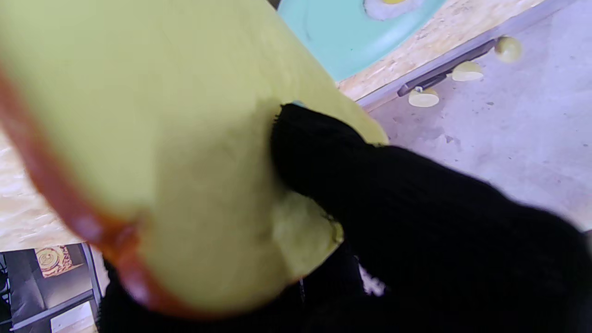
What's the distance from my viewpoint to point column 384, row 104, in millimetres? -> 427 millimetres
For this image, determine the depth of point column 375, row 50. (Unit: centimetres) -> 26.8 centimetres
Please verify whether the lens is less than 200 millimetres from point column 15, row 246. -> Nope
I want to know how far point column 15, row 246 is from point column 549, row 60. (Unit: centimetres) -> 87.8 centimetres
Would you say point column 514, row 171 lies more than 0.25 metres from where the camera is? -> Yep
